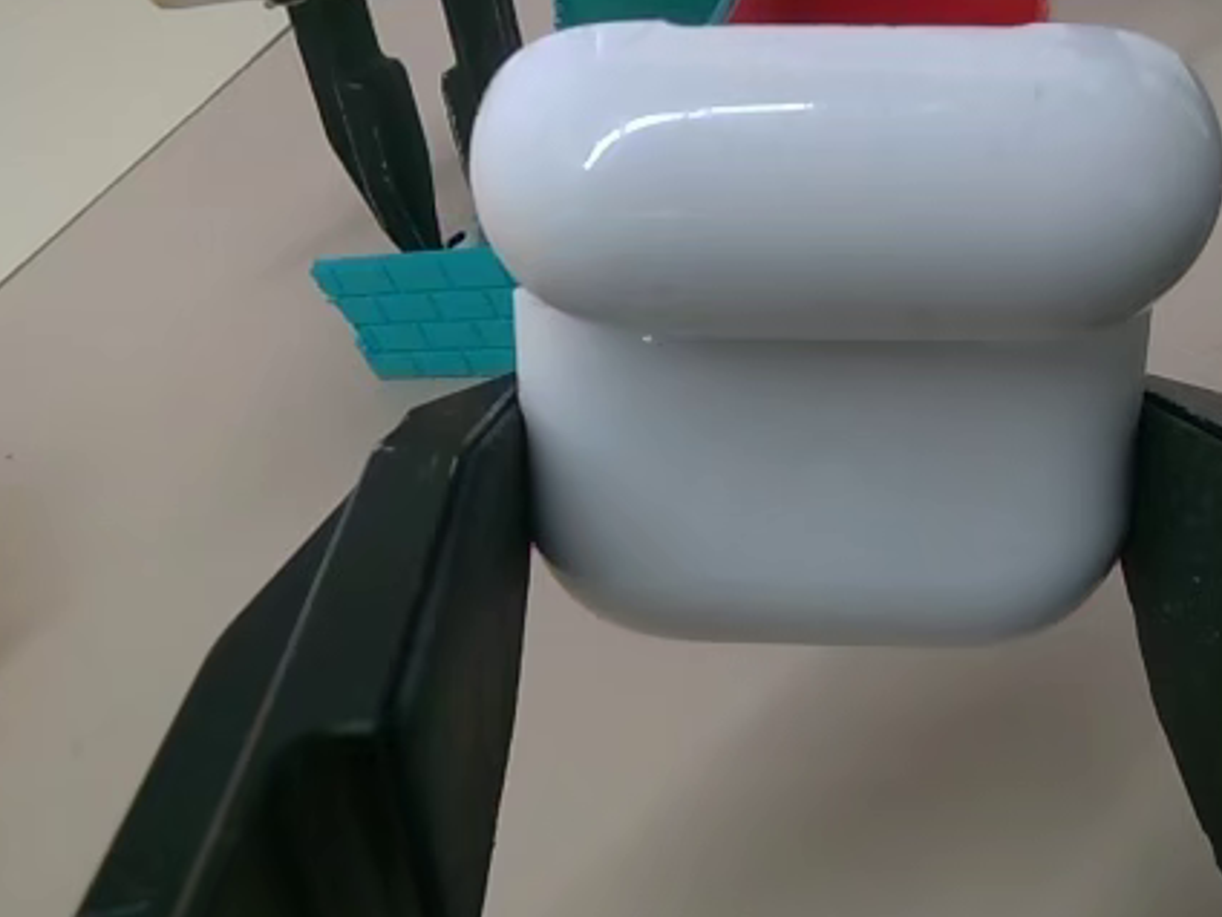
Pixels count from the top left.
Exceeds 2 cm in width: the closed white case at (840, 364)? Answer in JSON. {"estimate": true}
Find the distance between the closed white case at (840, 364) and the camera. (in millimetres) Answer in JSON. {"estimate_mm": 84}
